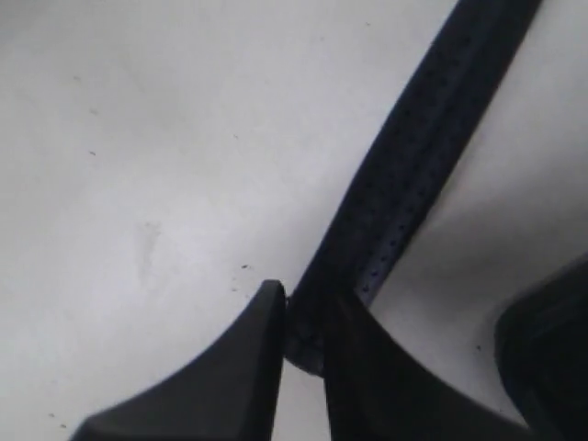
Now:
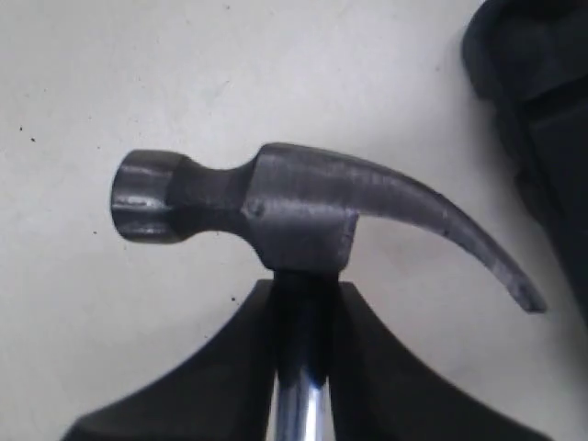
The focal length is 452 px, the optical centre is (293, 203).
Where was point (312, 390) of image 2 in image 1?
out of view
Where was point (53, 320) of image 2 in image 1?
out of view
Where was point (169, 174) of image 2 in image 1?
moved
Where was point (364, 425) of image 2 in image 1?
on the gripper
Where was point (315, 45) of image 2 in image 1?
hidden
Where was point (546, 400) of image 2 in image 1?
out of view
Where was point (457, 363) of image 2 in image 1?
out of view
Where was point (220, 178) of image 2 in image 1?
moved
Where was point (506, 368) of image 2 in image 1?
out of view
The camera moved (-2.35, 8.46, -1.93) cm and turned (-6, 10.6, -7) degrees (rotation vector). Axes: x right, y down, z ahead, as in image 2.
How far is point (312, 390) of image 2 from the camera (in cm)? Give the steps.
Match in image 1: out of view, so can't triangulate
Depth ~ 11.0 cm
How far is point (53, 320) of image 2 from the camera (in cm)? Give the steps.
Match in image 1: out of view, so can't triangulate
Depth ~ 19.8 cm
